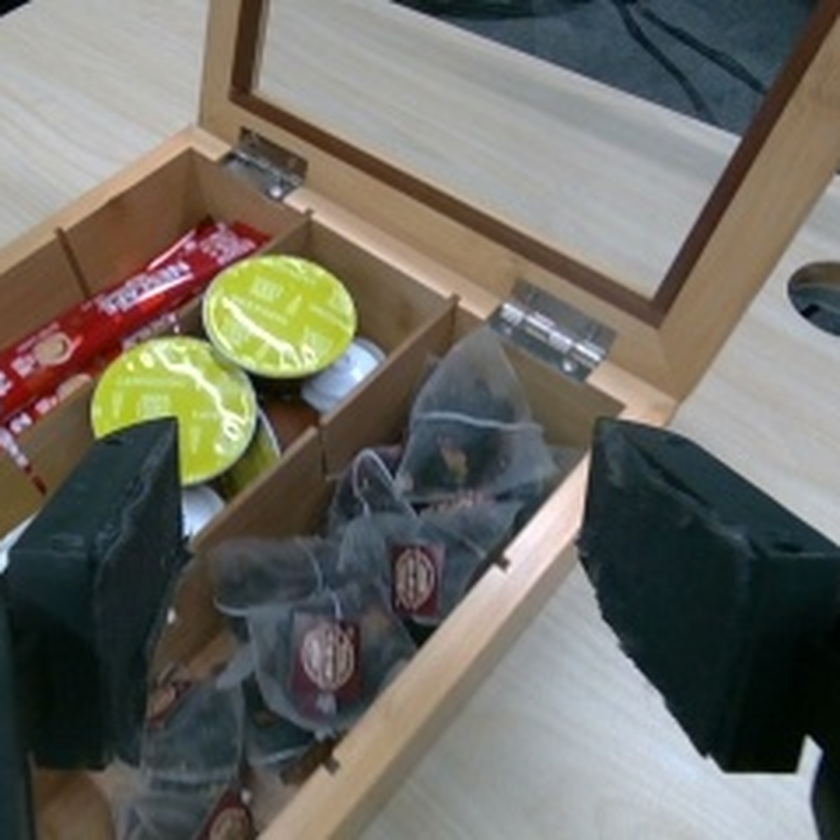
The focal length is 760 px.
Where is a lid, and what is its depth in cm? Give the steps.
Pixel: (166, 379)
Edge pixels: (111, 366), (245, 441)
Span in the image = √((245 - 111)² + (441 - 366)²) = 154 px
Real span ≈ 5.2 cm
Distance = focal length · real span / span in the image = 760 · 5.2 / 154 = 25.7 cm
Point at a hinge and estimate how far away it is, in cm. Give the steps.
Pixel: (547, 327)
Edge pixels: (504, 301), (600, 359)
Span in the image = √((600 - 504)² + (359 - 301)²) = 112 px
Real span ≈ 3.7 cm
Distance = focal length · real span / span in the image = 760 · 3.7 / 112 = 25.1 cm
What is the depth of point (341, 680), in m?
0.199
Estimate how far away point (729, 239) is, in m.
0.211
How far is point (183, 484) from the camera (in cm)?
24.2
